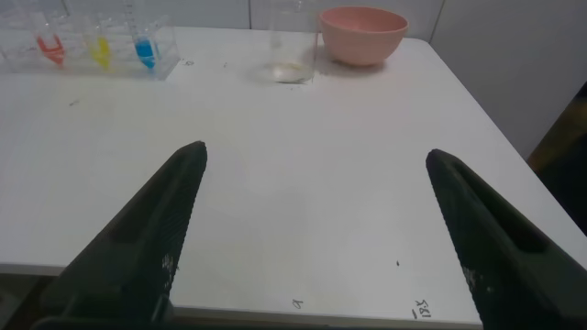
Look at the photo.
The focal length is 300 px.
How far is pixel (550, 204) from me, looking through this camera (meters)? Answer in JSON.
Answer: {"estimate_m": 0.302}
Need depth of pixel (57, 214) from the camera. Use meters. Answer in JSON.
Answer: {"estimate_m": 0.269}
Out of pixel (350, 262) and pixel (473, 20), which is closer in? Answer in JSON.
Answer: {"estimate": "pixel (350, 262)"}
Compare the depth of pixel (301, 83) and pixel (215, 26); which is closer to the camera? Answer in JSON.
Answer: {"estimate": "pixel (301, 83)"}
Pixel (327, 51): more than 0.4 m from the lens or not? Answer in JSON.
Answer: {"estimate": true}
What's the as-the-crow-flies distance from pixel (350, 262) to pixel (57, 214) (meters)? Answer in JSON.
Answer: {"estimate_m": 0.266}
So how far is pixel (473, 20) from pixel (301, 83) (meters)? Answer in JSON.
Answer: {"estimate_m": 0.446}
